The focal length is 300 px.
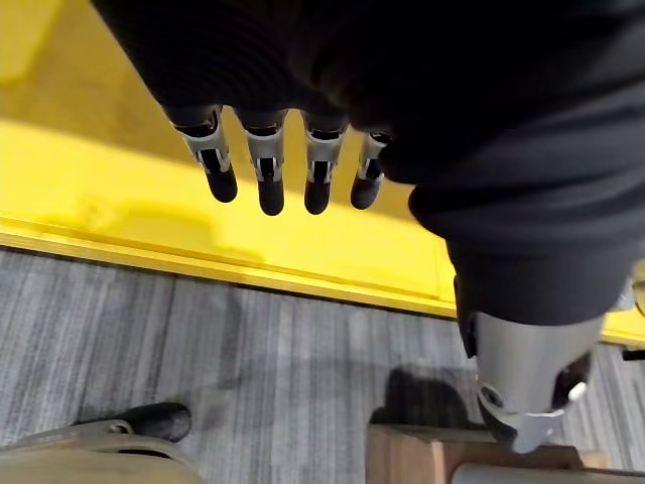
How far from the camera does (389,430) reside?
570 mm

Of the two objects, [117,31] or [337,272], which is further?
[337,272]

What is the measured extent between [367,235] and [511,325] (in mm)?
383

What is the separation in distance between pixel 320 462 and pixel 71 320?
0.481 m

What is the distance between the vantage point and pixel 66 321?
1.571ft

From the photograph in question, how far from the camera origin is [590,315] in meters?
0.078

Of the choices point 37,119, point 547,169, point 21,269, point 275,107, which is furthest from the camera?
point 21,269

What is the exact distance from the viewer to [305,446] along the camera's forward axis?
0.543 metres

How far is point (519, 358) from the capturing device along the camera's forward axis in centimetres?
9.6

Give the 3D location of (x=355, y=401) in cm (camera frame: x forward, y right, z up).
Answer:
(59.8, 5.1, -29.7)

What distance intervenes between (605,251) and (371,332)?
2.035 feet

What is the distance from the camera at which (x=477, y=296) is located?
0.090 m

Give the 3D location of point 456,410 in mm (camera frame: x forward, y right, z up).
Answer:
(664, 278, -349)

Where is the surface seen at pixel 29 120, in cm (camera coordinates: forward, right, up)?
(35.1, -35.0, 15.3)

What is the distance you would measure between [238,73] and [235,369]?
0.553 meters

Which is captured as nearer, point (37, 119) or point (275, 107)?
point (275, 107)

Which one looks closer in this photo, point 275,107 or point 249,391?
point 275,107

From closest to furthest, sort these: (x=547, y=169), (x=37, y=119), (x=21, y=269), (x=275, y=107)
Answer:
(x=547, y=169) → (x=275, y=107) → (x=37, y=119) → (x=21, y=269)

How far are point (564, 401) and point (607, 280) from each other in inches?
2.52

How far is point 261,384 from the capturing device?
54.9 centimetres

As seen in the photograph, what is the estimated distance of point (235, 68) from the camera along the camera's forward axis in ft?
0.239

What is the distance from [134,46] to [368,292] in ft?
1.336

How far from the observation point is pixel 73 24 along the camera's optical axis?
0.408 metres
